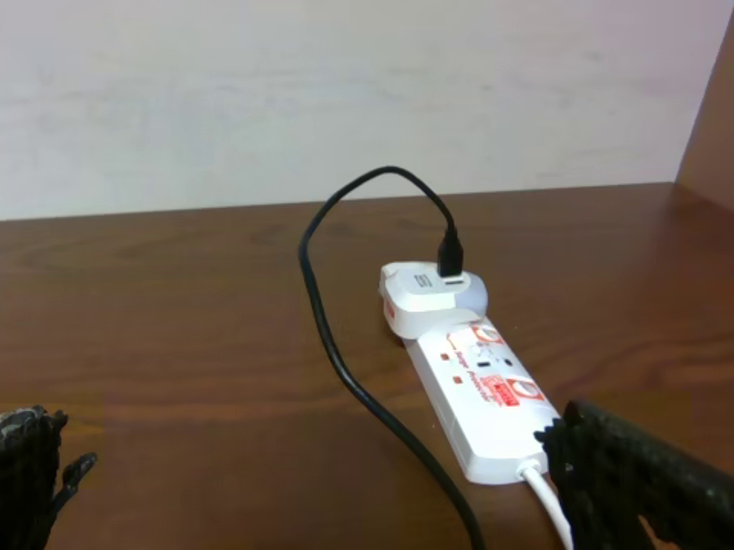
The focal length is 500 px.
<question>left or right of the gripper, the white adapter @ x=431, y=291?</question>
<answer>right</answer>
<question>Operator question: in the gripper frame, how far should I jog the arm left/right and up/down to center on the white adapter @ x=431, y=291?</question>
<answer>9.5 centimetres to the right / 8.6 centimetres down</answer>
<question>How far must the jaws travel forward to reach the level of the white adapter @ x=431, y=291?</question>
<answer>24.2 centimetres</answer>
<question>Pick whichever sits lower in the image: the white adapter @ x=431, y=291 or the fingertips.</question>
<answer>the fingertips</answer>
